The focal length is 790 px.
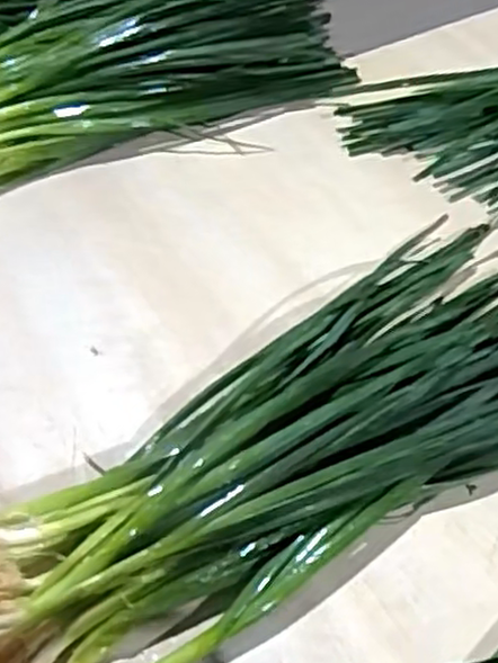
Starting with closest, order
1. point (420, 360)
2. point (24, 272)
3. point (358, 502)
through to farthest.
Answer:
point (358, 502) → point (420, 360) → point (24, 272)

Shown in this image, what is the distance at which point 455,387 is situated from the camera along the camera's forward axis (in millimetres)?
667

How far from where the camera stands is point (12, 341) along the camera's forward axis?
769 millimetres

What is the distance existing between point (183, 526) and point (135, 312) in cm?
27.7

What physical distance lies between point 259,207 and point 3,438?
39.2 centimetres

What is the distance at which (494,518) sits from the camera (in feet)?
2.059

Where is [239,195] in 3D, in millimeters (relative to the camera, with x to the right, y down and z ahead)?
(-12, -159, 918)

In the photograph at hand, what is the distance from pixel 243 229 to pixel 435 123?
0.280 m

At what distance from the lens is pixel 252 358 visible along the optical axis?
712 mm

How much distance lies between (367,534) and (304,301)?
257 mm

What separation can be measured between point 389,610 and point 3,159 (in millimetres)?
657

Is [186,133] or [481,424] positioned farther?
[186,133]

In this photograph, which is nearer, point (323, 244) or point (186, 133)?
point (323, 244)

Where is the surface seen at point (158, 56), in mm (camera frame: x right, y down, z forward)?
(-111, -333, 953)

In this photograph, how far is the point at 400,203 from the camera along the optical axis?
2.924ft

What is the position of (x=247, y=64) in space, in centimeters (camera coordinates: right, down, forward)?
(-0.3, -33.3, 98.5)

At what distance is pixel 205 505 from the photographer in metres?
0.586

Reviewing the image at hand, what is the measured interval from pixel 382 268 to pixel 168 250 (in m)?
0.233

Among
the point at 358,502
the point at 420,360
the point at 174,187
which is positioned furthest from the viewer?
the point at 174,187

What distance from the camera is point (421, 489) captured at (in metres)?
0.627

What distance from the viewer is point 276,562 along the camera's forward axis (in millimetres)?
580

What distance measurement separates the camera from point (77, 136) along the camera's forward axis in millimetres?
944

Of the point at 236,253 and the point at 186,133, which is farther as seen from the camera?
the point at 186,133
